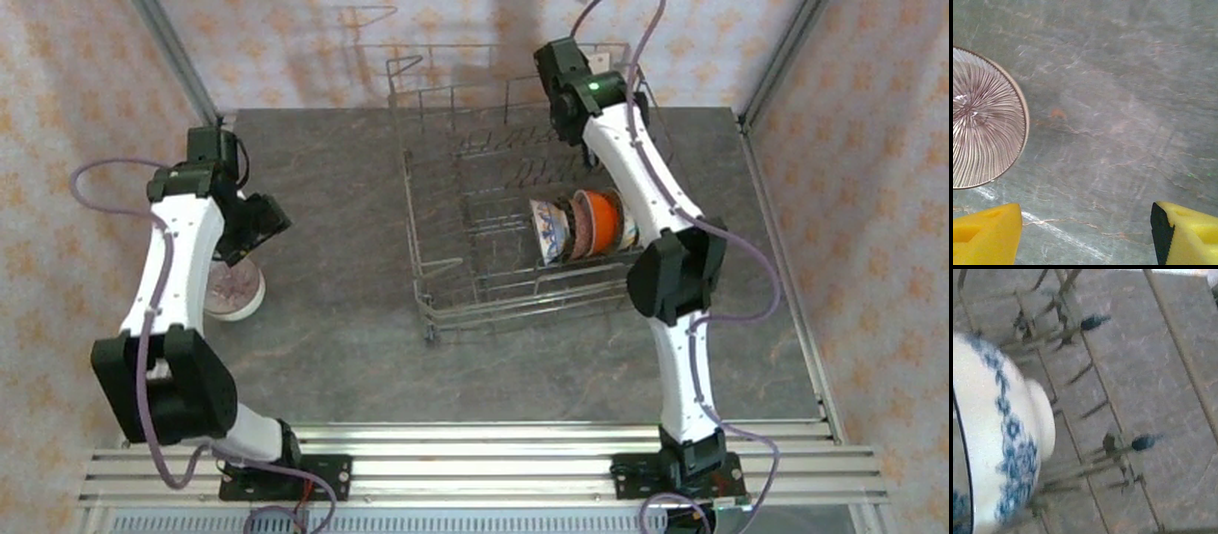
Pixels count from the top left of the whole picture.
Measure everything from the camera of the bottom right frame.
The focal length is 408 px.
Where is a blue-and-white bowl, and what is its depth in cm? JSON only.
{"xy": [987, 436], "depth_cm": 16.8}
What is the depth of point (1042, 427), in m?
0.21
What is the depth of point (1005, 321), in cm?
36.1
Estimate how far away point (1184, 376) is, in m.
0.44
